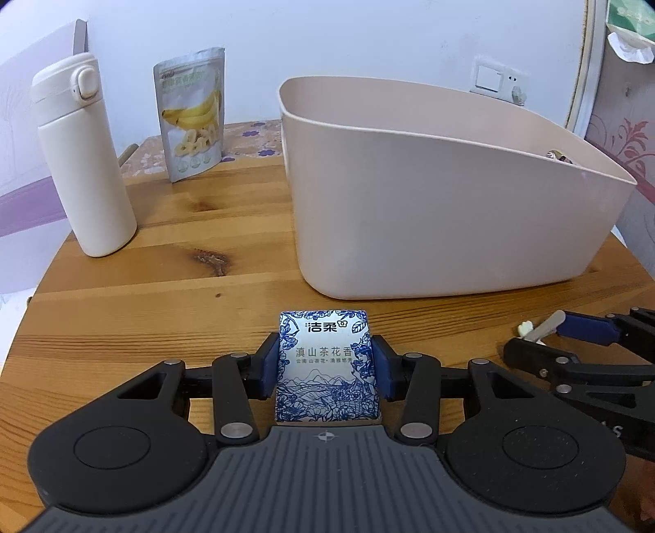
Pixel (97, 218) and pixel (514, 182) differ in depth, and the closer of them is pixel (514, 182).
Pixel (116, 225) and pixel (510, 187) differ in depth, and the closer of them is pixel (510, 187).
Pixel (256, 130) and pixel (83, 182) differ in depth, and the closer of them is pixel (83, 182).
